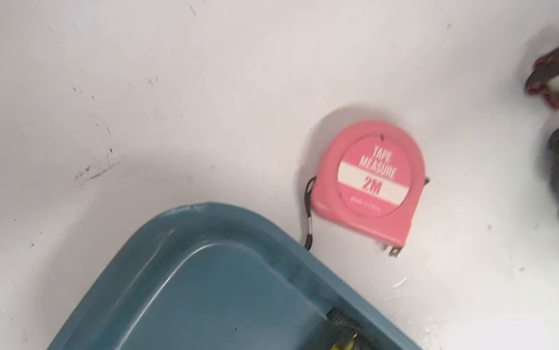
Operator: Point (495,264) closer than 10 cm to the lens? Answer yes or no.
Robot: No
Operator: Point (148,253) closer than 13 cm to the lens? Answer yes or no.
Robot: No
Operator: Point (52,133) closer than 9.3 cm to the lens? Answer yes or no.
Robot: No
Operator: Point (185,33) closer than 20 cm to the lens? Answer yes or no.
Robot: No
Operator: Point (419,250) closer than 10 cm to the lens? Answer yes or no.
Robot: No
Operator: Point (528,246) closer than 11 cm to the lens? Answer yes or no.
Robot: No
